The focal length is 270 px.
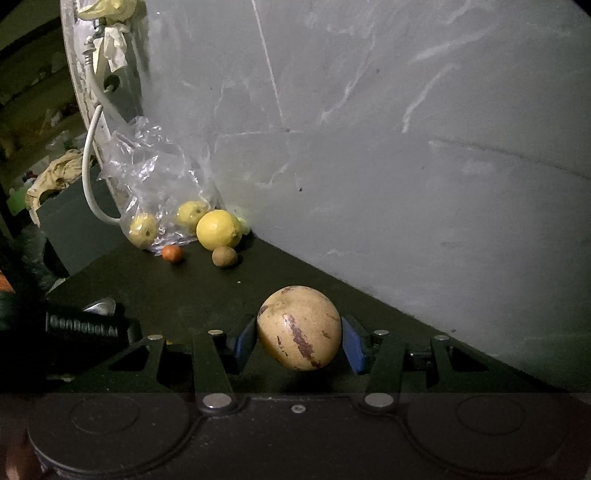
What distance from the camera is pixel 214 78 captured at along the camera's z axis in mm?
249

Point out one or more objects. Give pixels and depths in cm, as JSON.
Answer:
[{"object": "dark worktop", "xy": [184, 292], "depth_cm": 29.9}, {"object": "pale streaked fruit", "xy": [299, 327], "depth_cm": 12.6}]

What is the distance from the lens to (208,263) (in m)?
0.34

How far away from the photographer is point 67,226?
31.91 inches

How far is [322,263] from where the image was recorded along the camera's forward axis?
0.922 feet

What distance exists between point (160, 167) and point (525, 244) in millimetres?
417

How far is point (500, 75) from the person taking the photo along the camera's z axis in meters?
0.08

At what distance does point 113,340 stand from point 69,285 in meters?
0.44

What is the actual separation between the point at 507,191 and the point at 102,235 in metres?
1.24

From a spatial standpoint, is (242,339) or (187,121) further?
(187,121)

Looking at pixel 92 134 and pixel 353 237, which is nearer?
pixel 353 237

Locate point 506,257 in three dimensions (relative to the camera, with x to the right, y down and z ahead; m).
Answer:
(0.119, 0.002, 0.126)

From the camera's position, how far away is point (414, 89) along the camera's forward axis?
120mm

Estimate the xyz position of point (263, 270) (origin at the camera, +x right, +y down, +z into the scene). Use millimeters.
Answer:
(-40, 17, 304)

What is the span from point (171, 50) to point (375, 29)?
328mm

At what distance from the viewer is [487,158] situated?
110 mm

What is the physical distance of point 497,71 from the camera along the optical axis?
0.263ft

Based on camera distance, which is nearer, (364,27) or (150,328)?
(364,27)
